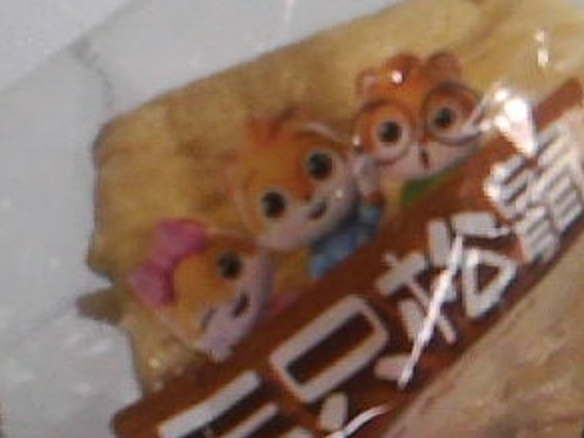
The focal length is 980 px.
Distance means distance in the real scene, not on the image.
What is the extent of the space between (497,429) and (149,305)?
49 mm

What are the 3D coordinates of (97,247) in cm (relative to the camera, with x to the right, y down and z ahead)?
(-2.3, 0.3, 11.5)

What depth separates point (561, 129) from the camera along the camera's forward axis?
11.3 cm

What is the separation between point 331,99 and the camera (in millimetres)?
115

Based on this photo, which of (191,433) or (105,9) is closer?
(191,433)

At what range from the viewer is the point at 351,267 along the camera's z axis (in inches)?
4.25

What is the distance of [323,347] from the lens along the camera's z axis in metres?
0.106

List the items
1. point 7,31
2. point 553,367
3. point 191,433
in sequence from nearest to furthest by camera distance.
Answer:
point 191,433 < point 553,367 < point 7,31

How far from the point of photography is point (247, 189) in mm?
112

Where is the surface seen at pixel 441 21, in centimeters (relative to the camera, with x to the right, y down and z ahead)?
(1.8, -2.4, 12.0)

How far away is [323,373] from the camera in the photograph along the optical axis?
4.15 inches

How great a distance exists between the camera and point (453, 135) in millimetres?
111

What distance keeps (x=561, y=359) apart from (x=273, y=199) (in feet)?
0.153

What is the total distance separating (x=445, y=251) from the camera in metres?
0.109

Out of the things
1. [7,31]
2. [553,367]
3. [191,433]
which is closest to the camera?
[191,433]

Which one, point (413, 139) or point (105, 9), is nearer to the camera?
point (413, 139)

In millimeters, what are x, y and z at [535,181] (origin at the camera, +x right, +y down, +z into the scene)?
(28, -4, 112)

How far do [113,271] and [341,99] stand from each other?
3.3 centimetres

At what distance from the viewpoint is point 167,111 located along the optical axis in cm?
12.4

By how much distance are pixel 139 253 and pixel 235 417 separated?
0.022 meters

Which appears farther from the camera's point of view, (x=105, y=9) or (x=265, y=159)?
(x=105, y=9)
